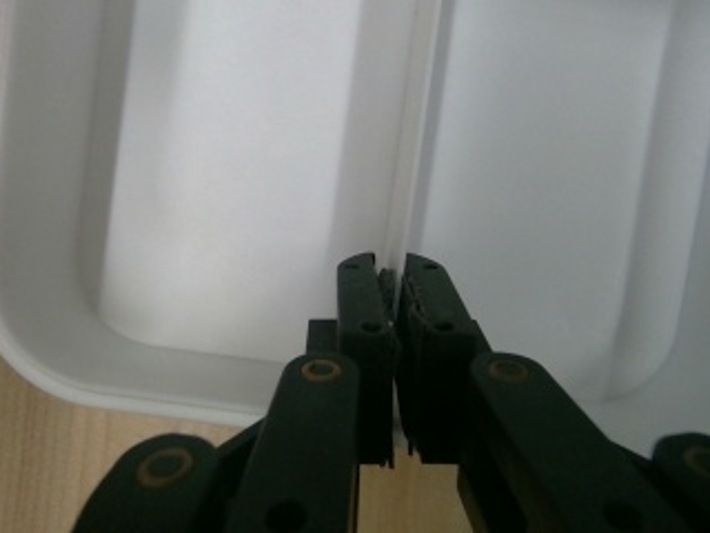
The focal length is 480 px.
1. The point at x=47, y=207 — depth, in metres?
0.097 m
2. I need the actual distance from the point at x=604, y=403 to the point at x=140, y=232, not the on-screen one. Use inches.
5.1 in
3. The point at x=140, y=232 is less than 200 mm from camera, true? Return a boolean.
true
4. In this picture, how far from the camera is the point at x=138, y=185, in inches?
4.5 in
